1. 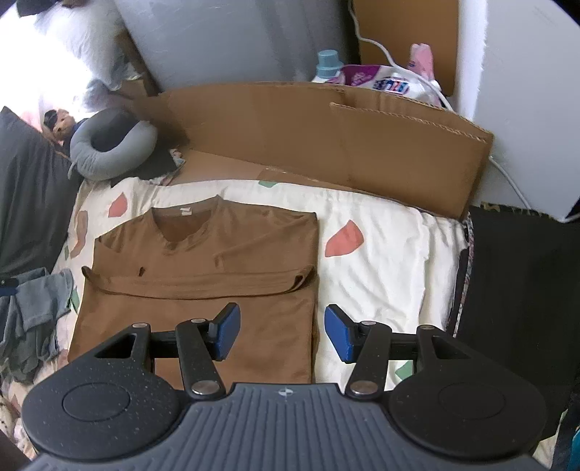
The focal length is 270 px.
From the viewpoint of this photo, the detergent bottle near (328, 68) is 425 millimetres away.
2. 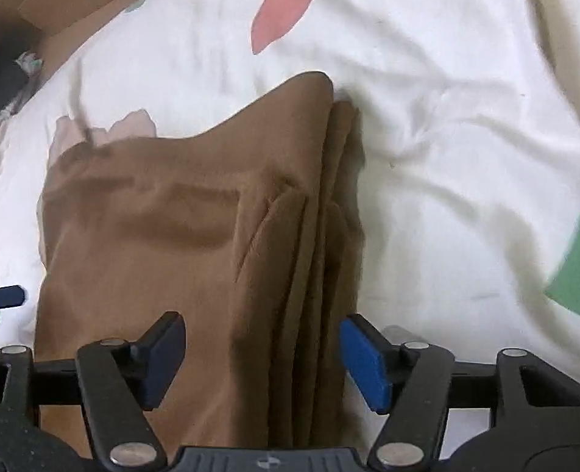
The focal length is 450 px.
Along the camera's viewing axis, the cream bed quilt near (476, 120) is 160 millimetres out.
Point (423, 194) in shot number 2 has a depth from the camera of 170 millimetres.
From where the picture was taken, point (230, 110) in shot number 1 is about 523 millimetres away.
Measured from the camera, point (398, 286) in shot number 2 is 167 millimetres away.
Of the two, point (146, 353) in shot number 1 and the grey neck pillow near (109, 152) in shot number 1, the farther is the grey neck pillow near (109, 152) in shot number 1.
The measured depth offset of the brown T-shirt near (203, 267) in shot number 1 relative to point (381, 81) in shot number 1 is 126 millimetres.
